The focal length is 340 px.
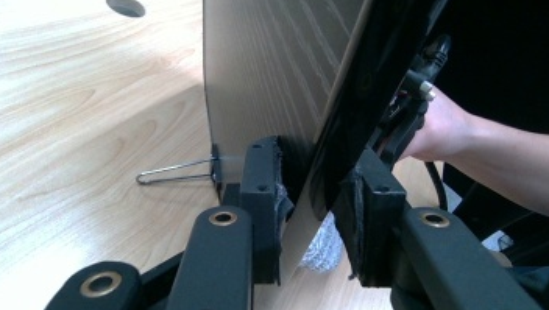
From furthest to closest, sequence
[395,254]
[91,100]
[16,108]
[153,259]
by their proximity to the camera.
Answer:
[91,100] → [16,108] → [153,259] → [395,254]

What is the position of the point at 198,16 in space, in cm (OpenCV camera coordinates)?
(-11.6, -21.2, 51.7)

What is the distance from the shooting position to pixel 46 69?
0.322 metres

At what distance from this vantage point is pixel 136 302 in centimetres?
5.8

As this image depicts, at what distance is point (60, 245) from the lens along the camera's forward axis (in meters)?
0.232

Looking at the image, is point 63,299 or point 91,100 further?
point 91,100

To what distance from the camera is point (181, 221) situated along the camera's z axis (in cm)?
28.7

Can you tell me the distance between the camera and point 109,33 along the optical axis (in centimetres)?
39.9

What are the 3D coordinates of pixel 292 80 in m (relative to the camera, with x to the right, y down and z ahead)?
(0.005, -0.022, 0.098)

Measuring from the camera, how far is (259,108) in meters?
0.163

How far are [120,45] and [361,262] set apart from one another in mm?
400

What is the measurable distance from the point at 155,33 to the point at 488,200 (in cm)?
52.6

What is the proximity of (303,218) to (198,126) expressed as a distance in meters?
0.288

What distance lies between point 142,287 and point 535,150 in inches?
14.52

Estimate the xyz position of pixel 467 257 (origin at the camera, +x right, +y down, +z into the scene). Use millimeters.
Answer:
(35, 19, 61)

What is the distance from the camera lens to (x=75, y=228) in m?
0.244

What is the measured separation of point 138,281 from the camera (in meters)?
0.060

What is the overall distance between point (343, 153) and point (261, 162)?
2.5 centimetres

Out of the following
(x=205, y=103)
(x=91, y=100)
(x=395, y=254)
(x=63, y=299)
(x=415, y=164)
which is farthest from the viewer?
(x=415, y=164)

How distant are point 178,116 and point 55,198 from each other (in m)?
0.150

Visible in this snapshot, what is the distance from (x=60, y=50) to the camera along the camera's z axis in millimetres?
345

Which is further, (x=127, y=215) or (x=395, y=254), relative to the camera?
(x=127, y=215)

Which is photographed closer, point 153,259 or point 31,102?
point 153,259
